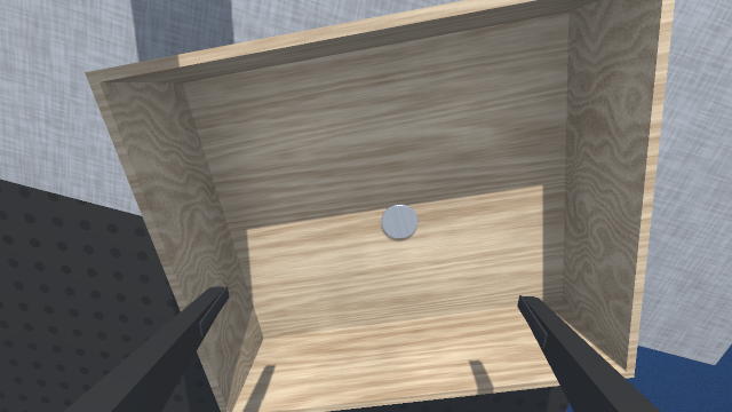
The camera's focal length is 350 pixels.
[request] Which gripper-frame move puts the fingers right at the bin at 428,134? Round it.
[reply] Move 0.03 m to the right, 0.05 m up and 0.09 m forward.
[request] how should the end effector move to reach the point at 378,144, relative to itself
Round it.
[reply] 0.00 m to the right, 0.04 m up and 0.09 m forward, gripper frame.
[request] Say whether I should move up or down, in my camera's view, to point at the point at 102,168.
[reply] Looks like up.
